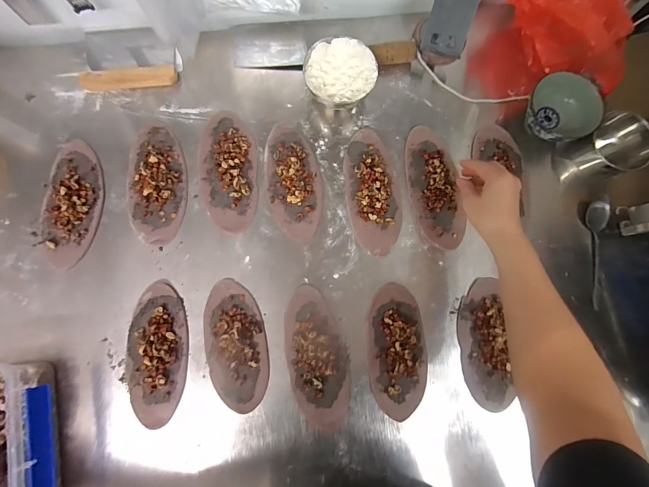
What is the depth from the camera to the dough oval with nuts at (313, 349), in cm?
47.2
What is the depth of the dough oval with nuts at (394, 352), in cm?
47.7
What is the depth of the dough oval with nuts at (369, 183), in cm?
51.6
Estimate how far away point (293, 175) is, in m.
0.503
